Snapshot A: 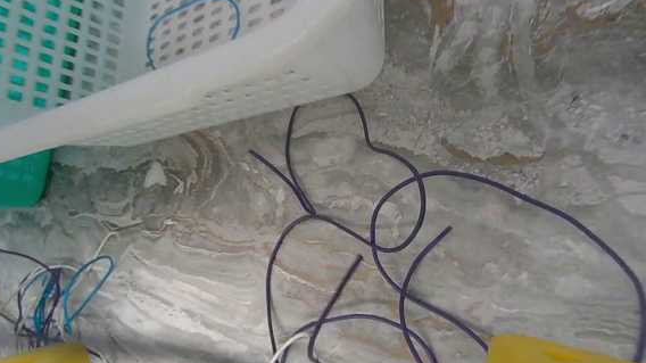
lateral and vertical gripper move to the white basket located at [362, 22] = 1 inch to the right, 2 inches up.
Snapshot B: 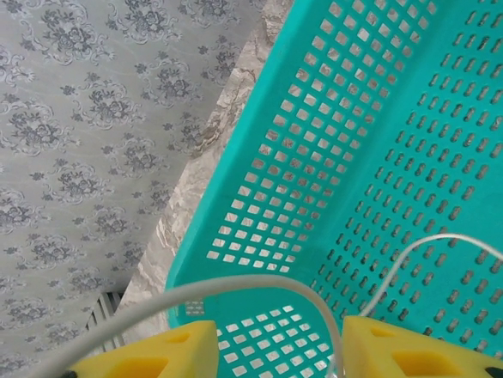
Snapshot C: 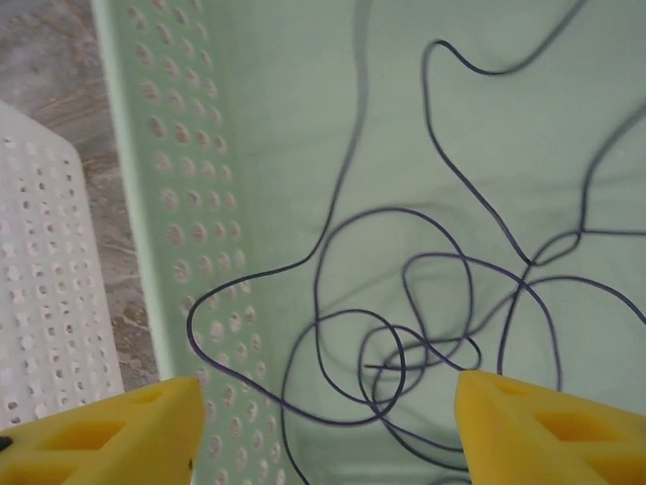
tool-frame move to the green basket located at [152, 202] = 3 inches to the left, 1 inch up, 3 inches forward.
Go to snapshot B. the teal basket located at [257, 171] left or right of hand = Left.
